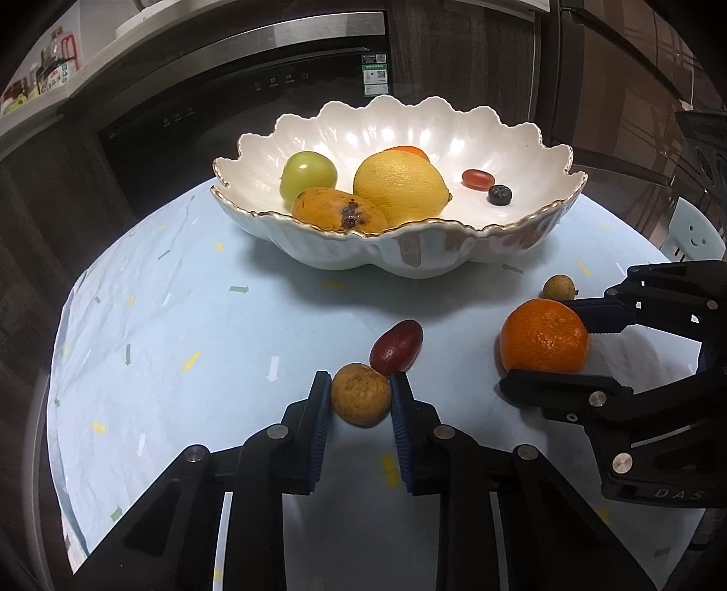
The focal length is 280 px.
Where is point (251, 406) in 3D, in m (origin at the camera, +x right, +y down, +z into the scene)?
(-0.054, 0.048, 0.125)

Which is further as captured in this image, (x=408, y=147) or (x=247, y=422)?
(x=408, y=147)

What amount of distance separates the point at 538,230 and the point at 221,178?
0.20 metres

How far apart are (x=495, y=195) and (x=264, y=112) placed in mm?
421

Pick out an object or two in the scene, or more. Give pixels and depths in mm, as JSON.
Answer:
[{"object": "dark blueberry", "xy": [499, 194], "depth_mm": 196}, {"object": "spotted orange-yellow fruit", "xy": [339, 210], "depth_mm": 132}, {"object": "green round fruit", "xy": [308, 175], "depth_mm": 187}, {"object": "small brown longan", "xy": [361, 400], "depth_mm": 106}, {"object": "white scalloped bowl", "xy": [408, 255], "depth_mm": 111}, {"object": "lemon", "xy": [399, 184], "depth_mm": 151}]

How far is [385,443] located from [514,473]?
62 millimetres

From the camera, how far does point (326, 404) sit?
4.07 inches

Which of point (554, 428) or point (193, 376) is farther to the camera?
point (193, 376)

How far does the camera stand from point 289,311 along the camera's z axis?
0.16m

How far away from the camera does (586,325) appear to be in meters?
0.11

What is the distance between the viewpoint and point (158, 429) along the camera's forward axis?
0.11m

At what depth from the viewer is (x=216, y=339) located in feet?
0.50

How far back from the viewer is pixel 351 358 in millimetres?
140

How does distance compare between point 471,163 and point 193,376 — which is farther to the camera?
point 471,163

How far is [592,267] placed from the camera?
0.16 metres

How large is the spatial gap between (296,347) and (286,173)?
0.424ft

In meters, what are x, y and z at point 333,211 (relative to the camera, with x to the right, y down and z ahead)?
(-0.013, -0.049, 0.133)

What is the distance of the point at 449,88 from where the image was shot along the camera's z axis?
15.16 inches
